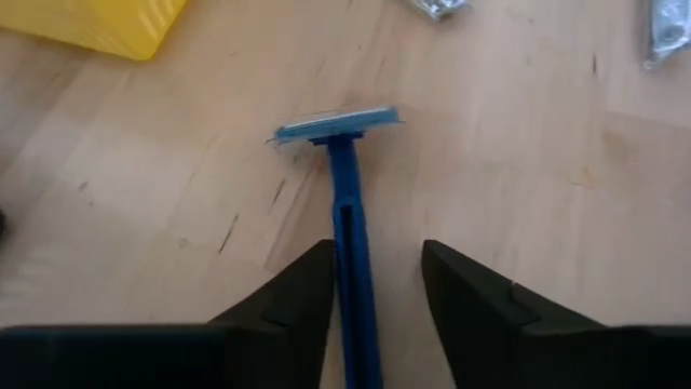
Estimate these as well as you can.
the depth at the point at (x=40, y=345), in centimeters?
Around 3 centimeters.
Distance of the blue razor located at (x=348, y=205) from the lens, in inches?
Looks like 4 inches.
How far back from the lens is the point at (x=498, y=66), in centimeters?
Somewhere near 13 centimeters.
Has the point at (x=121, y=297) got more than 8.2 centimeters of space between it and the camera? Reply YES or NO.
YES
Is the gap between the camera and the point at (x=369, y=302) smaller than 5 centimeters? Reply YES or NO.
NO
